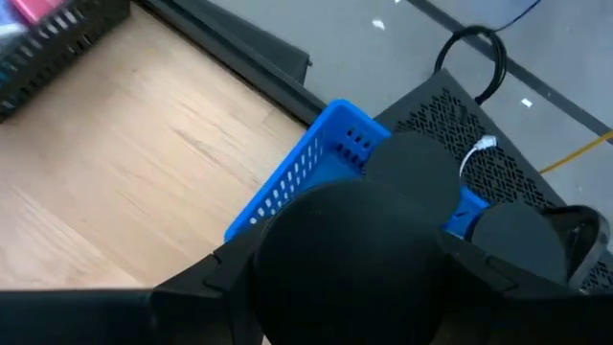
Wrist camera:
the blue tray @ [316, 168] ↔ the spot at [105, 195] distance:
6 in.
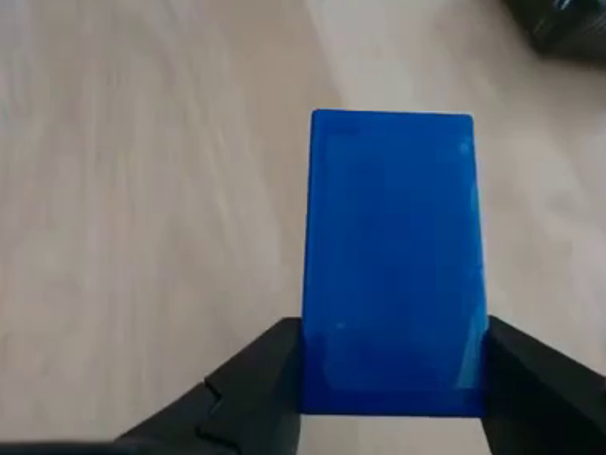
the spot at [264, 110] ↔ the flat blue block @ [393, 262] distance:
5 in.
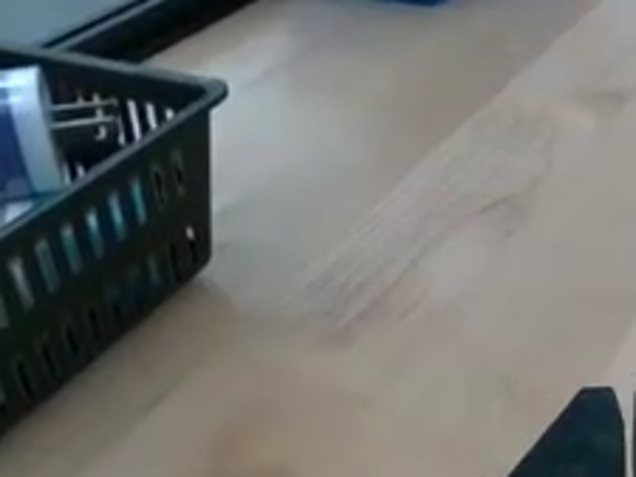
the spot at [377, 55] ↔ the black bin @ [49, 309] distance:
8 in.
